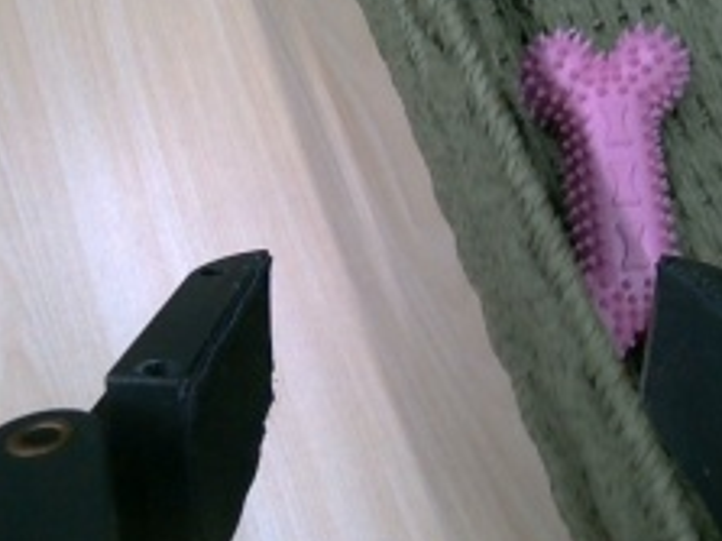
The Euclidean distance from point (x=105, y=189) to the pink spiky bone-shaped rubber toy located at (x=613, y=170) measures 8 in.
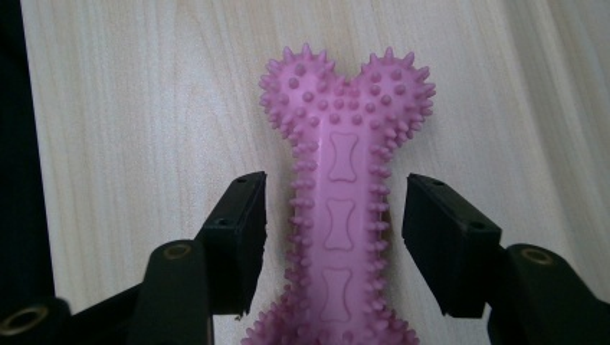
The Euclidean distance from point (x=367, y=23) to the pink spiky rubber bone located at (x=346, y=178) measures 3 in.
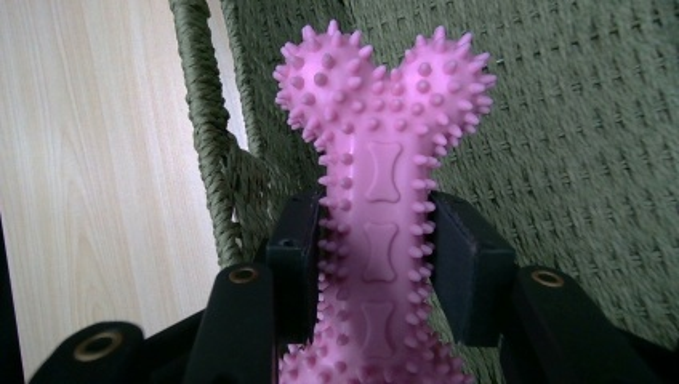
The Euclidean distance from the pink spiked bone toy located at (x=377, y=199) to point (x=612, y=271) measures 7 in.
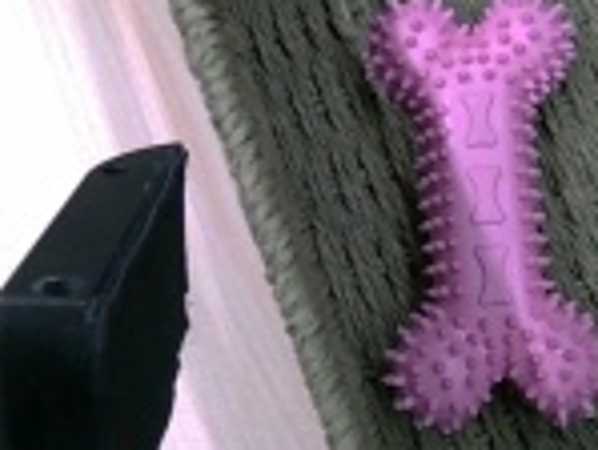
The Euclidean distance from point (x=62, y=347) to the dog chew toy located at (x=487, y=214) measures 7 in.
